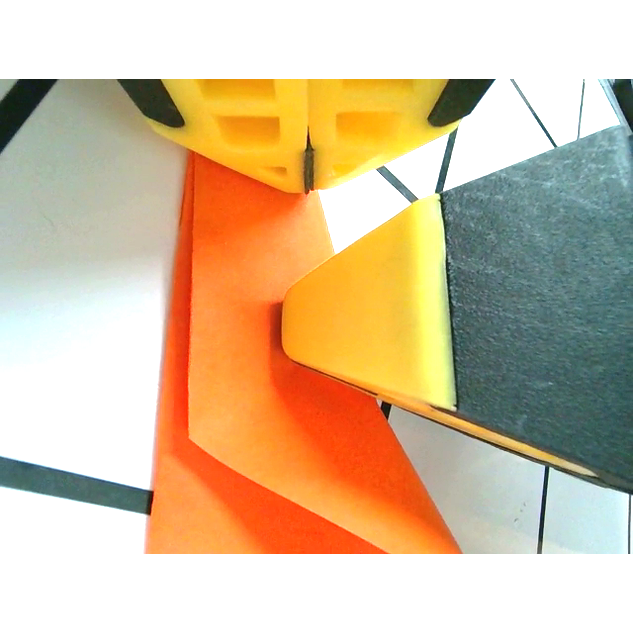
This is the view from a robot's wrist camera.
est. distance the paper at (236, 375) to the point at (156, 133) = 52 mm
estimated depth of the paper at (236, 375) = 81 mm
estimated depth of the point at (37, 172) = 65 mm
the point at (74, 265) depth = 67 mm
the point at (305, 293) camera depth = 78 mm
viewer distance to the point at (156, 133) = 78 mm
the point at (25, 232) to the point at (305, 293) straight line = 49 mm
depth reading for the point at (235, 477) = 79 mm
